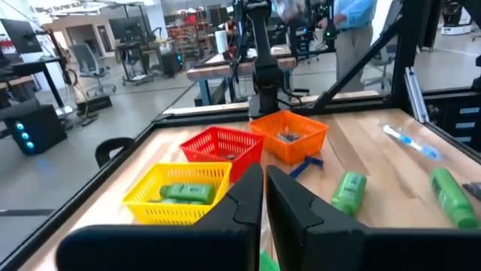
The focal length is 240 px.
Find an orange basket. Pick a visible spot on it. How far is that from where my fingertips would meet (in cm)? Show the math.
Where the fingertips would meet: at (264, 180), depth: about 11.0 cm
Orange basket: at (281, 121), depth: about 61.4 cm
Ahead = object depth - fingertip depth = 61.4 - 11.0 = 50.4 cm
Right of the fingertips: about 8.9 cm
Down from the fingertips: about -5.9 cm
Distance = sqrt(ahead^2 + right^2 + down^2) = sqrt(50.4^2 + 8.9^2 + (-5.9)^2) = 51.5 cm
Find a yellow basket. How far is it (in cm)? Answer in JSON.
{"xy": [167, 173], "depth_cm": 45.6}
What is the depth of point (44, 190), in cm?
209.0
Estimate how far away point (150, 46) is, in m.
4.61
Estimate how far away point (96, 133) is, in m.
3.20
